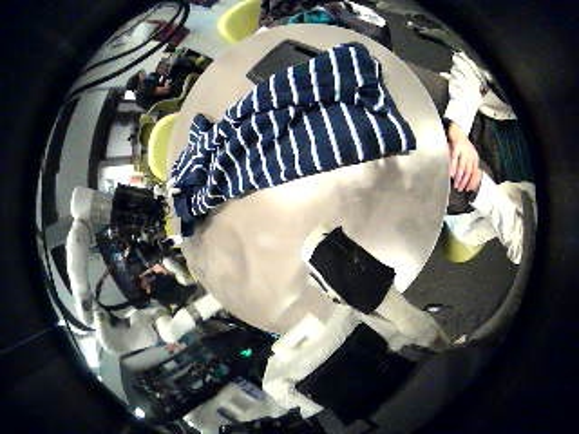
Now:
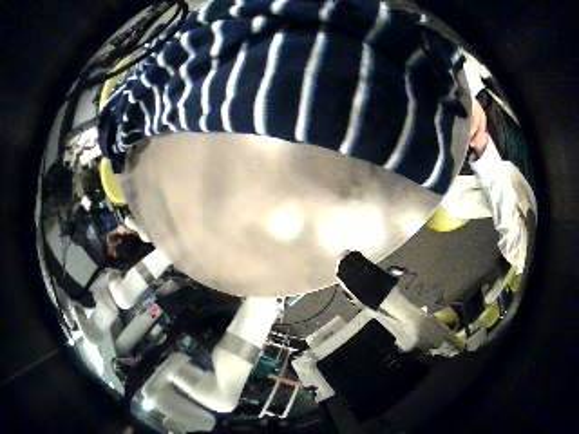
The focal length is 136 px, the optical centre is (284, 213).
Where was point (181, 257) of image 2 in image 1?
[245, 306]
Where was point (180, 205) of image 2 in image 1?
[260, 271]
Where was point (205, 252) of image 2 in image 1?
[275, 303]
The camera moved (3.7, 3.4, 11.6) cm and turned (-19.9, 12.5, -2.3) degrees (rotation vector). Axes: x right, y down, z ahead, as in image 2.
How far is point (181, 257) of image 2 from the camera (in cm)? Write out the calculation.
Match in image 1: (245, 306)
Lens distortion: too large to triangulate
Estimated depth ≈ 25.9 cm
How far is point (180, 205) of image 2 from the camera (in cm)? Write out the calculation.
Match in image 1: (260, 271)
Lens distortion: too large to triangulate
Estimated depth ≈ 16.9 cm
